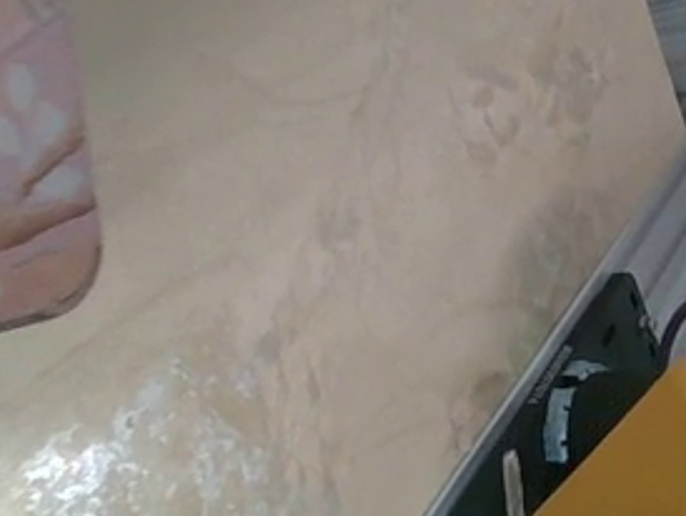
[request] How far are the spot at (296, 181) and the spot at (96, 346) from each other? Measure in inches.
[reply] It's about 3.9 inches.
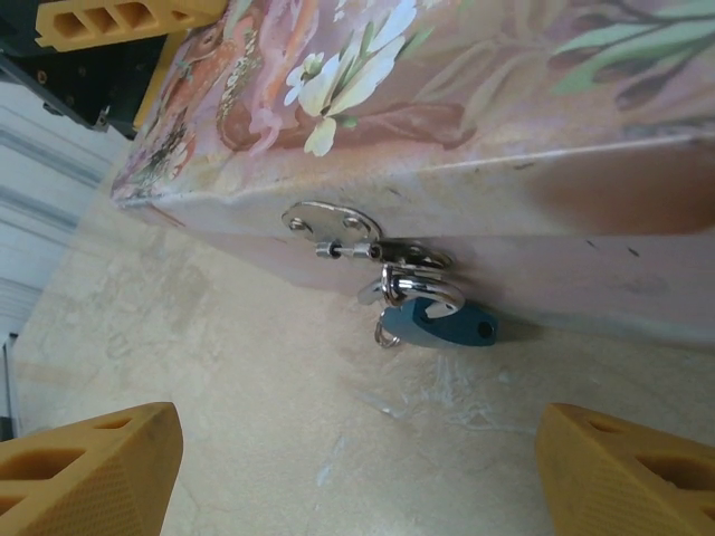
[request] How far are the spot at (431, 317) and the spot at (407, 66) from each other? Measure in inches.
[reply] It's about 2.4 inches.
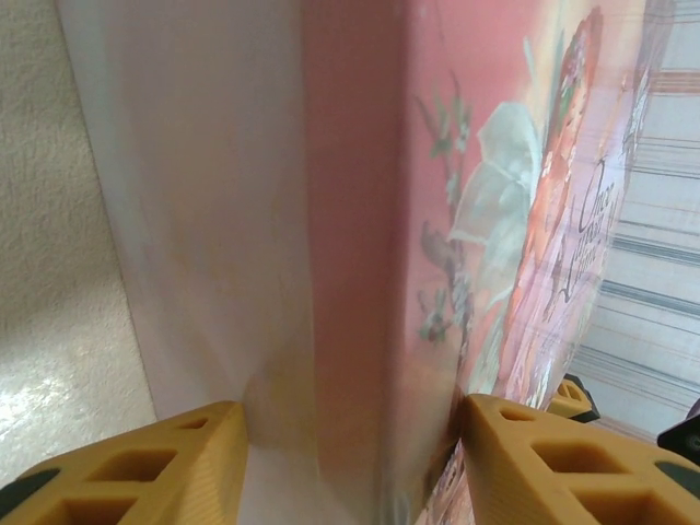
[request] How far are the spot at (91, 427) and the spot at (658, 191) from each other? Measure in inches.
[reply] It's about 28.3 inches.
